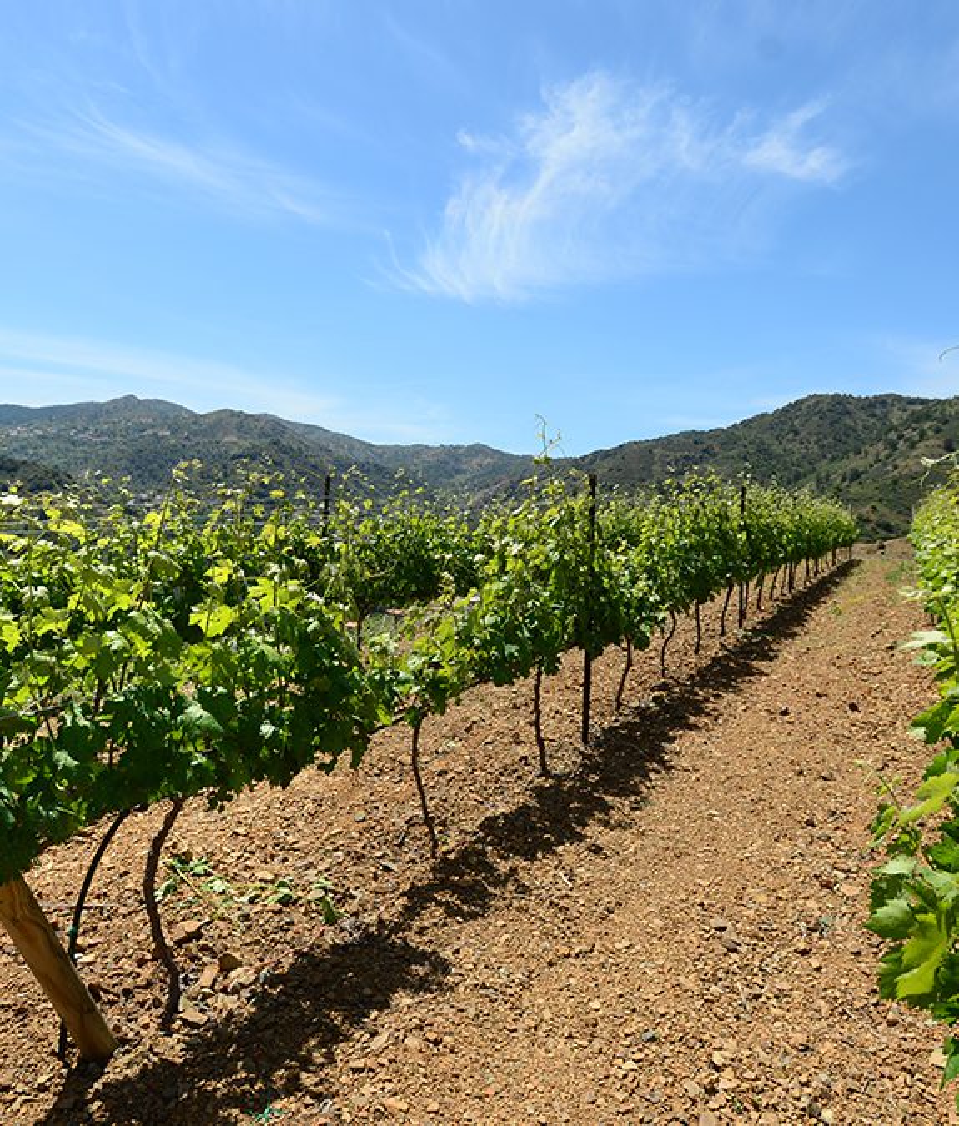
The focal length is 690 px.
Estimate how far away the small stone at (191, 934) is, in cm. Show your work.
Opposite edges: (170, 937), (208, 921)
True span ≈ 27.5 cm
Span in the image = √((208 - 170)² + (937 - 921)²) = 41 px
Depth = focal length · true span / span in the image = 690 · 27.5 / 41 = 462.8 cm
